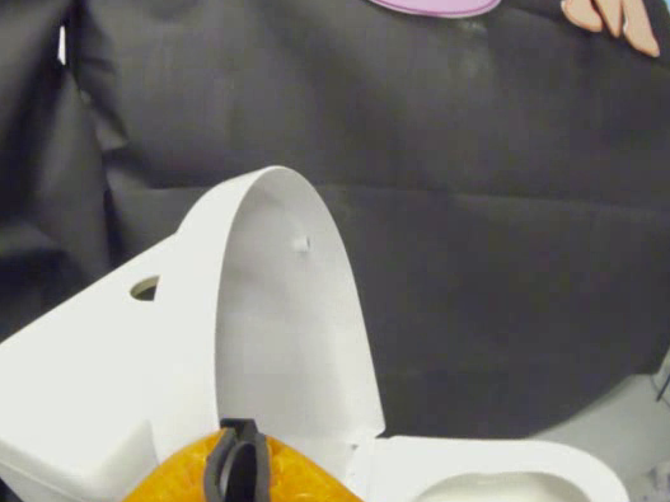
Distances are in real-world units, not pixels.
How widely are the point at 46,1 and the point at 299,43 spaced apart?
34.7cm

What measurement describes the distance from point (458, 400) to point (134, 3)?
968mm

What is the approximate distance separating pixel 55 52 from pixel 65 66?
0.042m

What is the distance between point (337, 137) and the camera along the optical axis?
0.569m

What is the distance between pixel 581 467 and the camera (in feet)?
1.307

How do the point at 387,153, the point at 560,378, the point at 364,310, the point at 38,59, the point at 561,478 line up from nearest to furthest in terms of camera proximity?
the point at 38,59 < the point at 561,478 < the point at 387,153 < the point at 364,310 < the point at 560,378

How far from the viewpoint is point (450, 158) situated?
0.592 m

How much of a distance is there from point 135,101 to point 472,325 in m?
0.674

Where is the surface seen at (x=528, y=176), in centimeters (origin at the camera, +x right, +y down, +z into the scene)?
(31.4, -13.9, 61.1)

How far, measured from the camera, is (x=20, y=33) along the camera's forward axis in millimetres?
302

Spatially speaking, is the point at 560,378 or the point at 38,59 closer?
the point at 38,59

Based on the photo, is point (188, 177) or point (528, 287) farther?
point (528, 287)

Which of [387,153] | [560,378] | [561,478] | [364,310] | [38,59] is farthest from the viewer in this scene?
[560,378]

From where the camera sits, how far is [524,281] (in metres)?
0.682

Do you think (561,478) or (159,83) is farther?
(159,83)

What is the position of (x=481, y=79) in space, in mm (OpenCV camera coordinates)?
(229, -292, 549)

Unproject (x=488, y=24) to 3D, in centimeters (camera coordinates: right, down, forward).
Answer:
(25.2, -39.1, 51.4)

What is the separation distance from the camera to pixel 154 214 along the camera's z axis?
543 millimetres

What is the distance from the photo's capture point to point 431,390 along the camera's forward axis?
2.444ft

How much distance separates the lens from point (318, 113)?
21.84 inches

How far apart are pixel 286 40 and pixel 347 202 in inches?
11.19

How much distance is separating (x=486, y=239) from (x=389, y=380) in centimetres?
33.1

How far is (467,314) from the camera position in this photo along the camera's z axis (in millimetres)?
692
